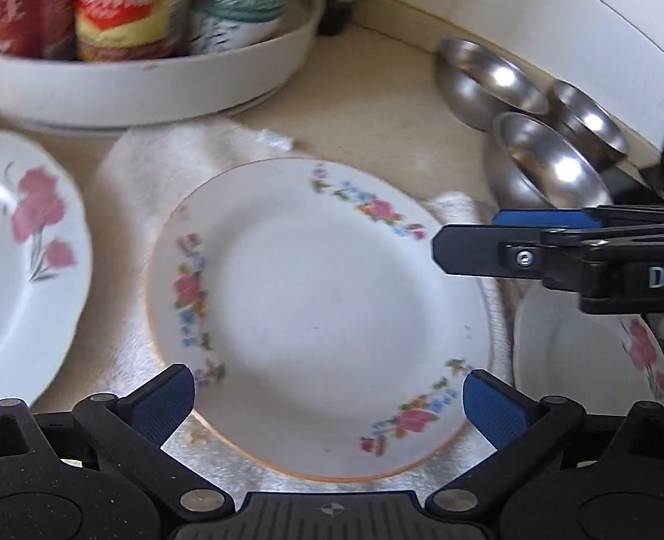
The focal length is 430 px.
Question: Distance from the spot at <330, 348> to the spot at <241, 290>?
A. 0.05 meters
B. 0.03 meters
Answer: A. 0.05 meters

Question: Kindly provide the distance between the spot at <98, 411> and the spot at <94, 239>.
A. 0.24 meters
B. 0.08 meters
C. 0.13 meters
D. 0.42 meters
Answer: C. 0.13 meters

Question: What's the 3D distance the spot at <407, 144> to the spot at <453, 530>?
A. 0.09 meters
B. 0.31 meters
C. 0.16 meters
Answer: B. 0.31 meters

Question: How far away does the spot at <468, 200> sit from the point where this was shot?
A. 0.27 meters
B. 0.46 meters
Answer: A. 0.27 meters

Question: Need the closer of the spot at <330, 348> and the spot at <407, 144> to the camera.
A. the spot at <407, 144>
B. the spot at <330, 348>
Answer: B. the spot at <330, 348>

Question: Quick one: depth of the spot at <453, 530>?
A. 0.05 meters
B. 0.09 meters
Answer: A. 0.05 meters

Question: How far away does the spot at <98, 411> sit from the point where this was shot?
A. 0.09 meters
B. 0.40 meters
C. 0.19 meters
Answer: A. 0.09 meters

